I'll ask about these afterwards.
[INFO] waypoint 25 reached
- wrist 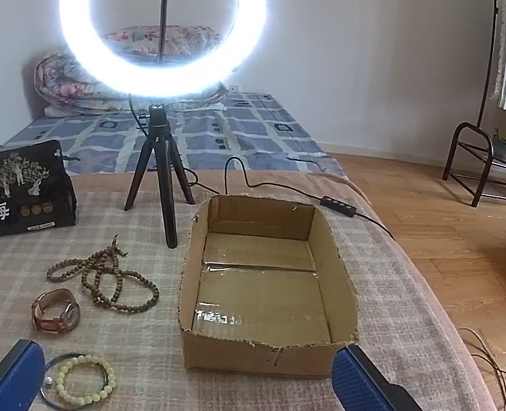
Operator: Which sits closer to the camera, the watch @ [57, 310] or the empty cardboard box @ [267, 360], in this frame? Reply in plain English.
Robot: The nearer one is the empty cardboard box.
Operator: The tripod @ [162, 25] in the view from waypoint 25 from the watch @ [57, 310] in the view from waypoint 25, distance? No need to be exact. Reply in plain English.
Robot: About 39 cm, straight-line.
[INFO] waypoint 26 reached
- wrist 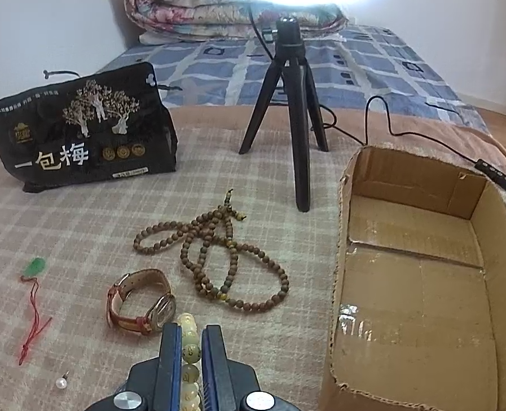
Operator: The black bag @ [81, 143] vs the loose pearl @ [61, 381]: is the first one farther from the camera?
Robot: yes
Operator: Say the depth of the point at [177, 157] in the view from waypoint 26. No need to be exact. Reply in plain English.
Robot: I'd estimate 47 cm.
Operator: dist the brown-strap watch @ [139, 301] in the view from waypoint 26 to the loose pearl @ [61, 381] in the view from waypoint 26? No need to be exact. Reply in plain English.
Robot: Approximately 10 cm.
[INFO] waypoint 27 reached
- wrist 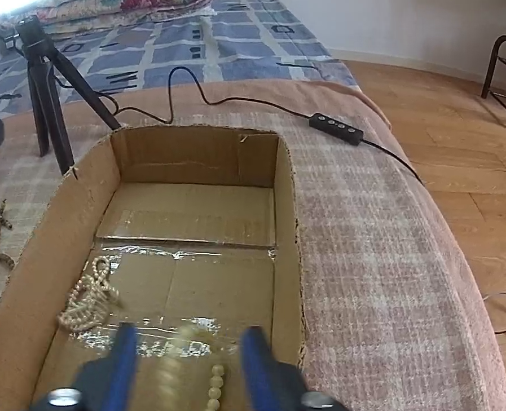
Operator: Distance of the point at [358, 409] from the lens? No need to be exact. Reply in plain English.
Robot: 19 cm or so.
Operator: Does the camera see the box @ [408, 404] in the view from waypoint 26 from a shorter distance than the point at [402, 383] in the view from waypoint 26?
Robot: yes
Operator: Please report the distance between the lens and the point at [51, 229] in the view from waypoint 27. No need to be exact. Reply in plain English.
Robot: It's 23 cm away.
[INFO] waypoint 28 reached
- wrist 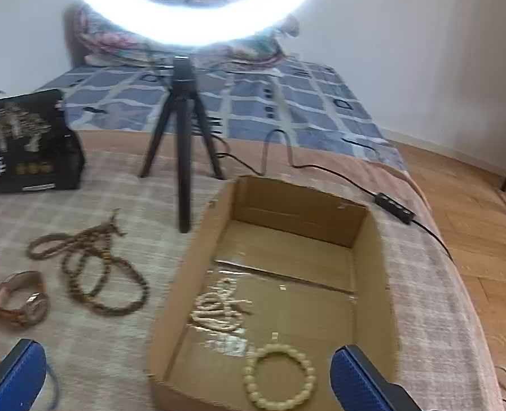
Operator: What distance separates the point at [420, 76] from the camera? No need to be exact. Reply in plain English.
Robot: Somewhere near 156 cm.
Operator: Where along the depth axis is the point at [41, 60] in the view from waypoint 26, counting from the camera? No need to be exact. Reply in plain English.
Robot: Close to 69 cm.
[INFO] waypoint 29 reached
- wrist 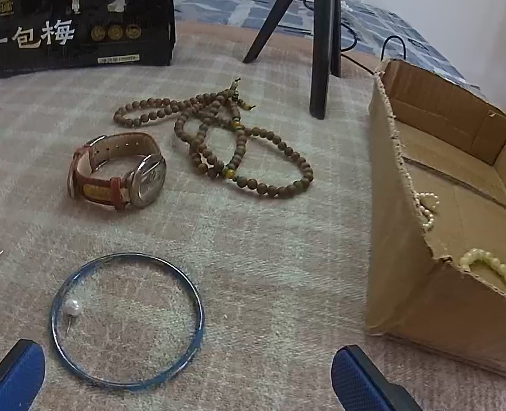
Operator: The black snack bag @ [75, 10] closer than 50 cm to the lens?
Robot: yes
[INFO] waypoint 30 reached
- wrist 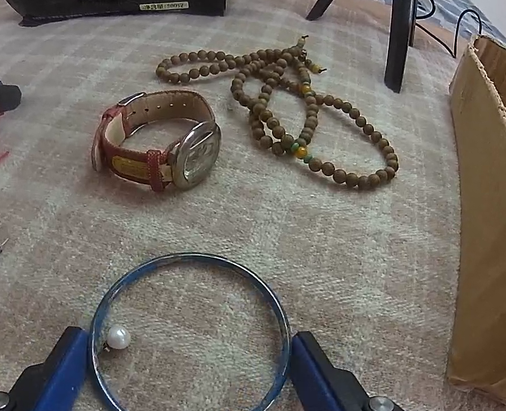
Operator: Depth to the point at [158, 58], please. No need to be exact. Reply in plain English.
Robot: The depth is 23 cm.
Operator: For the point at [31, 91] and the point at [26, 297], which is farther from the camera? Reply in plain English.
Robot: The point at [31, 91].
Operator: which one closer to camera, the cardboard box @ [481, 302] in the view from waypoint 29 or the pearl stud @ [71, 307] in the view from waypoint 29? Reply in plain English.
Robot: The cardboard box, it seems.
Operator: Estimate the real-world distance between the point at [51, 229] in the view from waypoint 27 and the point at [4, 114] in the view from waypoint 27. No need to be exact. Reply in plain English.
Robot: roughly 47 cm
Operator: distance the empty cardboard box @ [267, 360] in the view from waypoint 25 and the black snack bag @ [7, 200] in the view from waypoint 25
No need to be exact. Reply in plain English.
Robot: Best guess: 46 cm.
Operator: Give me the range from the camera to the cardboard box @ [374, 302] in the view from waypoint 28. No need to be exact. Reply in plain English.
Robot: Depth: 30 cm.
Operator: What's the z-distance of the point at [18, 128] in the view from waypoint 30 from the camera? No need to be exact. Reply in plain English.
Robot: It's 17 cm away.
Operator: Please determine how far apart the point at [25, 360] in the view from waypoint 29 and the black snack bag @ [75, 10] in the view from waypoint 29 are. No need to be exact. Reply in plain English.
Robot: Approximately 36 cm.
